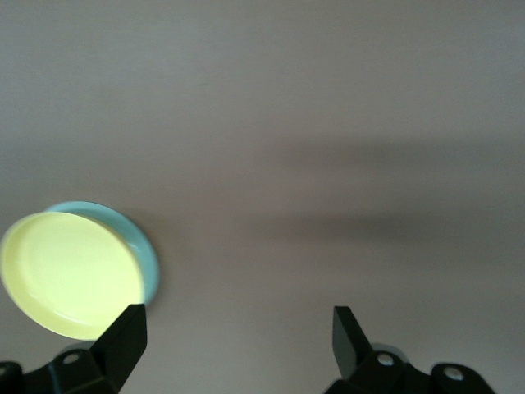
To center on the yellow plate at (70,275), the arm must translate left.
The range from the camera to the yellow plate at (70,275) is 16.6 inches.
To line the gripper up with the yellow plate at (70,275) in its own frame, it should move 9.7 inches to the left and 2.9 inches down.
